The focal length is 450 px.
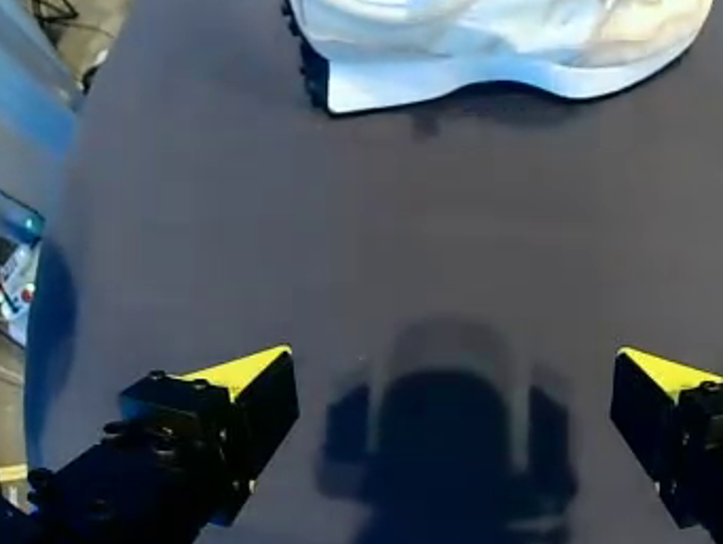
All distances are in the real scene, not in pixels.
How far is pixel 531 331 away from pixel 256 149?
0.666 ft

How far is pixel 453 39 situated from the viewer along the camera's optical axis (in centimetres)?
20.6

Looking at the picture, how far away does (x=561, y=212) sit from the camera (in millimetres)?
234

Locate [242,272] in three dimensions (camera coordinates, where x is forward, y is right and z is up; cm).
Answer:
(26.5, -7.3, -0.2)

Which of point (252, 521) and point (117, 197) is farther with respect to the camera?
point (117, 197)

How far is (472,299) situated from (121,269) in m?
0.237

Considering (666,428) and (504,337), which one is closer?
(666,428)

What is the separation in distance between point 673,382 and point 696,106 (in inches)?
10.06

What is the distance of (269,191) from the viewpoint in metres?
0.273

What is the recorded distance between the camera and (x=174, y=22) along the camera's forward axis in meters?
0.329

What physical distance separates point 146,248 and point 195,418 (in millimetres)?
240

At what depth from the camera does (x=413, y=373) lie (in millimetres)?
235

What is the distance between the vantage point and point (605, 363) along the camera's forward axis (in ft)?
0.700

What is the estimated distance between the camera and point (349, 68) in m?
0.239

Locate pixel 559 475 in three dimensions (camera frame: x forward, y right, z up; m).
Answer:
(0.208, 0.099, -0.115)

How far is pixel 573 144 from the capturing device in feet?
0.784

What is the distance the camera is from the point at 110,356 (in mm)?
274

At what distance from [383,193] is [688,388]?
0.205 meters

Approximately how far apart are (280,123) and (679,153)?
0.265 metres

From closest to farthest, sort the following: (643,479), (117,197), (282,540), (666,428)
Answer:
(666,428)
(643,479)
(282,540)
(117,197)

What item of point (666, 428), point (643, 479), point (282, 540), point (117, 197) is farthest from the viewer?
point (117, 197)

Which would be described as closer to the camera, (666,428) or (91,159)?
(666,428)

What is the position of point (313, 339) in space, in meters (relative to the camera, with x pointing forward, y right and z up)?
(0.249, -0.027, -0.038)
